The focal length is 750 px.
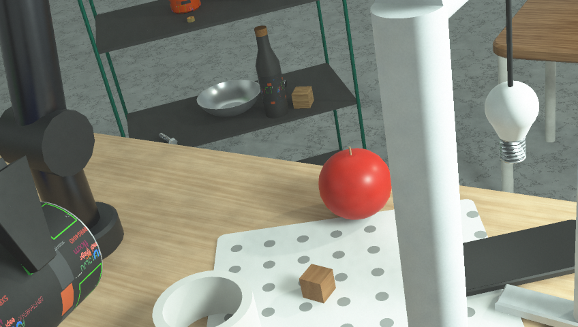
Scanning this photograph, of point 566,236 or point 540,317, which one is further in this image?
point 566,236

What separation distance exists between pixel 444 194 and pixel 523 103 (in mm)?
103

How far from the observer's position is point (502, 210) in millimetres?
826

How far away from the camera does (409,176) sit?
0.960 ft

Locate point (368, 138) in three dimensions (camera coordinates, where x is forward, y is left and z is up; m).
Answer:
(2.317, -0.246, 0.077)

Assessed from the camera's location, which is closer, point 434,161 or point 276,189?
point 434,161

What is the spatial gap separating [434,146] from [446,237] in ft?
0.14

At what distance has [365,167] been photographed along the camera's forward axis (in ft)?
2.67

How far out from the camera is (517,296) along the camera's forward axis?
68.8 cm

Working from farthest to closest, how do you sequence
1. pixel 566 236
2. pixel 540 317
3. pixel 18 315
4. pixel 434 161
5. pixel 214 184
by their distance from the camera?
pixel 214 184 → pixel 566 236 → pixel 540 317 → pixel 18 315 → pixel 434 161

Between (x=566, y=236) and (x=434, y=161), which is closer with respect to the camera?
(x=434, y=161)

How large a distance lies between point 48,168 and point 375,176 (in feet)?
1.15

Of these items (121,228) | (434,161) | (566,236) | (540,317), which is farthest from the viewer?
(121,228)

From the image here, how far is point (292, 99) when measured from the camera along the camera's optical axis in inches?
77.34

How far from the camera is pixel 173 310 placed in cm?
72.4

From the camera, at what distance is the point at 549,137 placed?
2113 millimetres

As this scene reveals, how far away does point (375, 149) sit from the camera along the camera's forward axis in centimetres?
225.2

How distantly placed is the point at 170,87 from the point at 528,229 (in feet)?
7.55

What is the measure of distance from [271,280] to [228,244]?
90mm

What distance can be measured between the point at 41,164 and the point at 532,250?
1.689ft

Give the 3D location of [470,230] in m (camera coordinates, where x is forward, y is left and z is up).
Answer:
(0.802, -0.195, -0.072)

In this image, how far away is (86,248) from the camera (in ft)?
1.55

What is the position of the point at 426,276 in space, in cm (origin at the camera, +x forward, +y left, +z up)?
(31.6, -5.8, -4.8)
